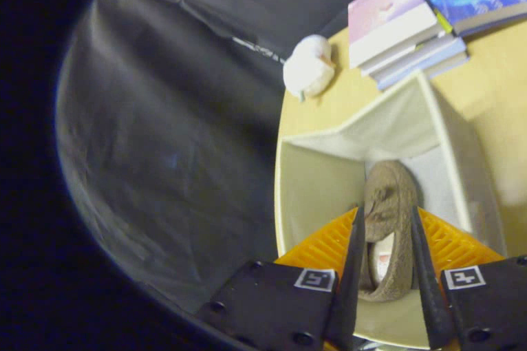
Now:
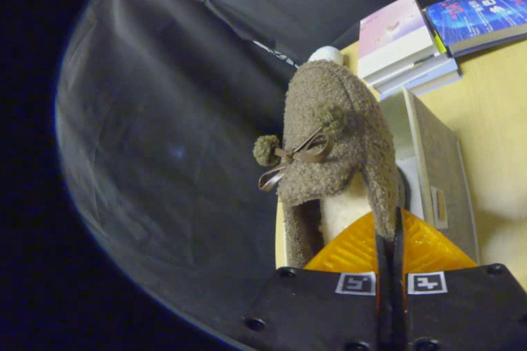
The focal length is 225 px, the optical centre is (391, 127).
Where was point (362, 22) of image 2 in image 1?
[350, 6]
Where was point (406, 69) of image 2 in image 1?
[407, 53]
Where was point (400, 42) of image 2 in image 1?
[397, 22]
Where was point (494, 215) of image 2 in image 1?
[522, 212]
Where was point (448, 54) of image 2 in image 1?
[453, 33]
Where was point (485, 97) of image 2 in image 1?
[499, 80]
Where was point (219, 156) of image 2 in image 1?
[209, 165]
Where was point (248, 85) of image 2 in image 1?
[232, 86]
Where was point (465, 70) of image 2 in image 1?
[473, 51]
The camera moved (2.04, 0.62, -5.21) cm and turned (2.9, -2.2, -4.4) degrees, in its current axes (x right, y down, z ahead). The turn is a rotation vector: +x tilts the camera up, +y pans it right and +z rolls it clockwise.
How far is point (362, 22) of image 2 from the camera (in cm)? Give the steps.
In image 1: (350, 6)
Lens distortion: too large to triangulate
Depth by eye ≈ 51.8 cm
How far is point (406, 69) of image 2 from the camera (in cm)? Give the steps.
In image 1: (407, 53)
Lens distortion: too large to triangulate
Depth by eye ≈ 38.6 cm
